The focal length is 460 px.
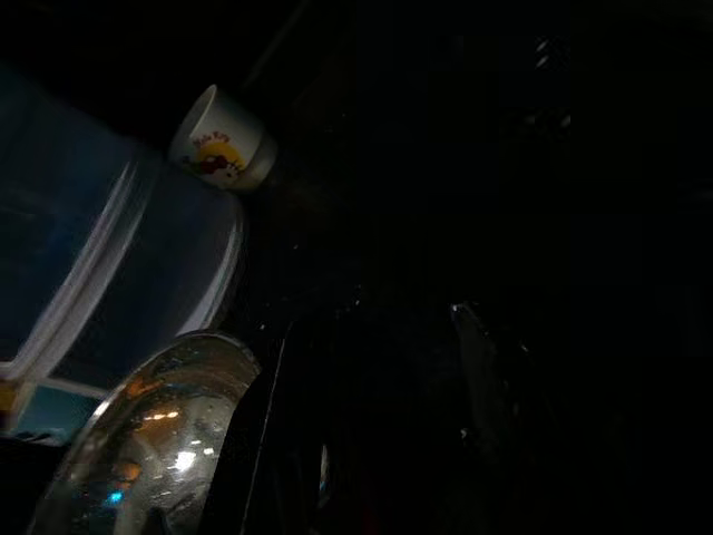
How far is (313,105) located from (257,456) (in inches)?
16.53

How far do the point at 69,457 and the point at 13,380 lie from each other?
100 millimetres

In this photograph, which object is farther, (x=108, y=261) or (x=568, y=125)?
(x=108, y=261)

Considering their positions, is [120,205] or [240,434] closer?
[240,434]

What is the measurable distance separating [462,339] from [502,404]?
0.076 ft

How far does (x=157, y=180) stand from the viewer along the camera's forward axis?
0.350 metres

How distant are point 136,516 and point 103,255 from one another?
0.168m

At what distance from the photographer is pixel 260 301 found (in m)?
0.352

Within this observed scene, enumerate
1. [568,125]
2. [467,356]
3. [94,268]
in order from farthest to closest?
[94,268]
[568,125]
[467,356]

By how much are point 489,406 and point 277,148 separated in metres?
0.413

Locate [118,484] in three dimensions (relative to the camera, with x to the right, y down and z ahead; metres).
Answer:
(-0.129, 0.118, 0.241)

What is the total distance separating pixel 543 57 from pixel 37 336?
0.359 meters

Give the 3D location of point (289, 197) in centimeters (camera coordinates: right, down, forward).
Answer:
(-6.0, -5.8, 39.2)

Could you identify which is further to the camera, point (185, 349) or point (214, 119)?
point (214, 119)

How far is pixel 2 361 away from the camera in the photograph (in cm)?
30.3

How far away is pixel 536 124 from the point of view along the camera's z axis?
22.3 cm

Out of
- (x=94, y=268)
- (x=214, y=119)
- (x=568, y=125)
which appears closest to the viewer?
(x=568, y=125)

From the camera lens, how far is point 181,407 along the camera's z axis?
0.816 feet

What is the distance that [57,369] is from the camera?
317 millimetres

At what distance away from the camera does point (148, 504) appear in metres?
0.236

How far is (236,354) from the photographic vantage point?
229 millimetres

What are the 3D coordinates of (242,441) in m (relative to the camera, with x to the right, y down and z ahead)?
(-0.018, 0.027, 0.068)

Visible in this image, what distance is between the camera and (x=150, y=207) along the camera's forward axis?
0.341 metres
